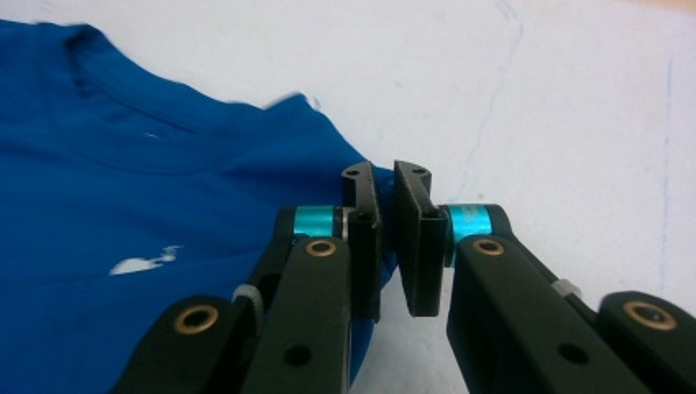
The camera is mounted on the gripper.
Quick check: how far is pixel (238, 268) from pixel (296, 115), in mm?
67 millimetres
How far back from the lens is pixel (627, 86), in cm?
16.6 centimetres
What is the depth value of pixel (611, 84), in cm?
16.7 centimetres
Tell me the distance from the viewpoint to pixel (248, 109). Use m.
0.158 metres
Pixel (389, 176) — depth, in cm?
13.2 centimetres
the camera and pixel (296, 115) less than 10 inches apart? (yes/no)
yes
